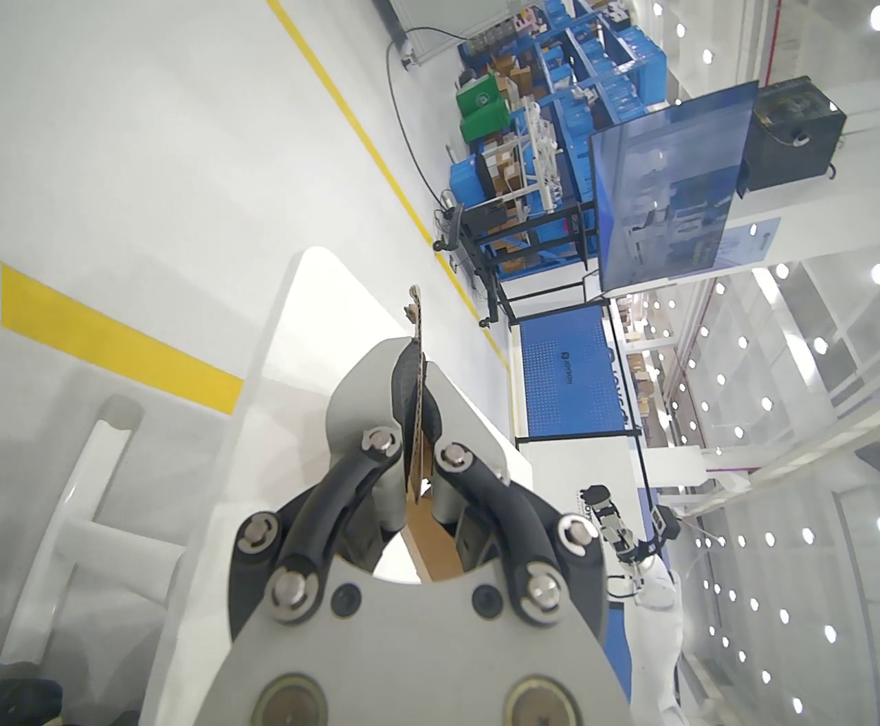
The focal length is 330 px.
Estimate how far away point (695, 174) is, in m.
1.79
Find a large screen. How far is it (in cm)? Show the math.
Location: (661, 205)
Opposite edges: (596, 195), (736, 184)
Span in the image = sqrt((736 - 596)^2 + (195 - 184)^2) = 140 px
True span: about 80.8 cm
Distance = focal length * true span / span in the image = 330 * 80.8 / 140 = 190.5 cm
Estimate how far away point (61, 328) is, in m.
0.55
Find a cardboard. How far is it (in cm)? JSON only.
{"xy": [421, 405], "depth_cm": 11.4}
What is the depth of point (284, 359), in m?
0.24
